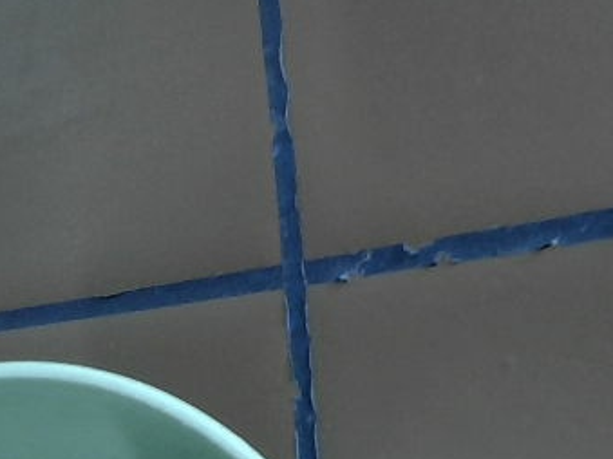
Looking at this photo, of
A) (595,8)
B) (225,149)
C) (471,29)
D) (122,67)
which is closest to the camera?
(595,8)

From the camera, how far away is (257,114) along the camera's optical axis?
0.347 meters

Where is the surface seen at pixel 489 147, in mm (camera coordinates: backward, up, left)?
(-294, 29, -64)

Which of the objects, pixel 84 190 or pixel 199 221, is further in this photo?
pixel 84 190

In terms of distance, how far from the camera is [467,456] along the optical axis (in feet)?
0.931

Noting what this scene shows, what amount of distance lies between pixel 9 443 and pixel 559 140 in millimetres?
195

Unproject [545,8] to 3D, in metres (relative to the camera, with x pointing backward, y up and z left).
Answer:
(-0.291, 0.076, -0.082)

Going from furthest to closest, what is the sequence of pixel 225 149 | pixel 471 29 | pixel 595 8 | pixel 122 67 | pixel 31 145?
1. pixel 31 145
2. pixel 122 67
3. pixel 225 149
4. pixel 471 29
5. pixel 595 8

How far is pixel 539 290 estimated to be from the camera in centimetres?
27.9

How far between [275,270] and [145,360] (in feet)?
0.249

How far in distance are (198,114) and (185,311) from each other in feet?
0.278

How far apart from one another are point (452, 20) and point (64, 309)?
8.52 inches

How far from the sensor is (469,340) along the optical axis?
0.289 meters

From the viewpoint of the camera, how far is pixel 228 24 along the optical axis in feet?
1.183

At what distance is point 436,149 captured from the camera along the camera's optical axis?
30.4cm

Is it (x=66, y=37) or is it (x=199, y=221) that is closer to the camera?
(x=199, y=221)

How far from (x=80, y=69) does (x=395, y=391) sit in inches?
8.66

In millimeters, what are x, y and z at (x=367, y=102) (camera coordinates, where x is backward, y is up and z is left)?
(-321, 48, -23)

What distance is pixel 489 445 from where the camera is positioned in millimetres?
280

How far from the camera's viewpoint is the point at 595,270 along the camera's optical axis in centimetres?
27.0

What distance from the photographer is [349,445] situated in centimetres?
30.6

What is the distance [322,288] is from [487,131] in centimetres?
8.5

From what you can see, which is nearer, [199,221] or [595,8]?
[595,8]
